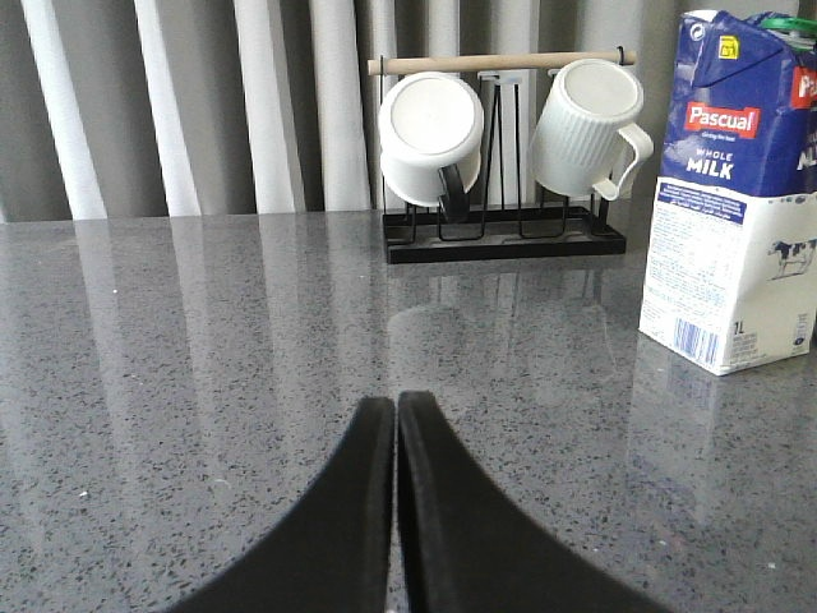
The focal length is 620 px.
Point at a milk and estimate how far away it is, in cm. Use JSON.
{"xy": [737, 192], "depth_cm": 34.7}
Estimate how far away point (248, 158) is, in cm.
77.6
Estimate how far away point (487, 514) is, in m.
0.074
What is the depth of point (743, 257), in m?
0.350
